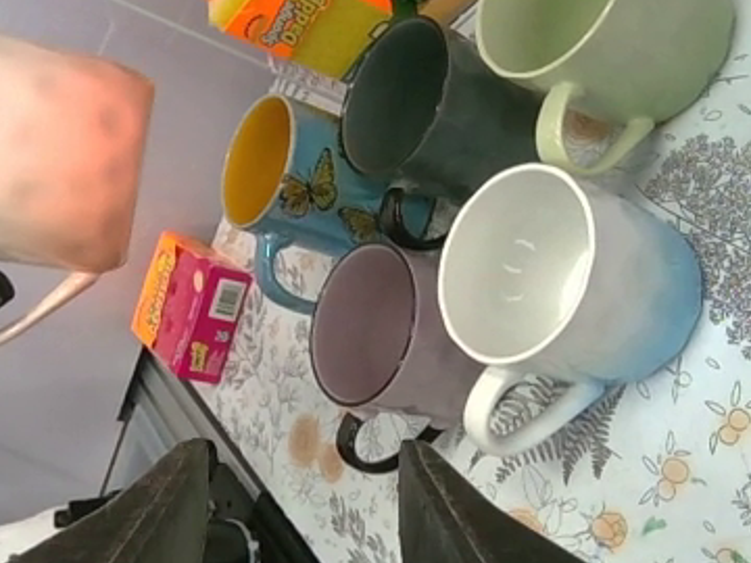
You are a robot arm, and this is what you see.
Which side edge of the image is the cream mug at pixel 9,140 not nearer to than the blue-grey mug at pixel 293,192, right or left?
Answer: right
To nest the cream mug at pixel 9,140 onto the dark mug at pixel 366,355, which horizontal direction must the cream mug at pixel 9,140 move as the camera sees it: left or right?
Answer: right
If a torch held at the camera lights two identical objects, which ends up lit more strongly, the dark mug at pixel 366,355 or the cream mug at pixel 9,140?
Answer: the cream mug
Facing the camera, which way do I nudge the blue-grey mug at pixel 293,192 so it gets nearer the pale green mug at pixel 616,21, my right or left?
Answer: left
If I push the pale green mug at pixel 616,21 from its left side, will it move toward the centre or away from the centre of the photo?
Answer: away from the centre
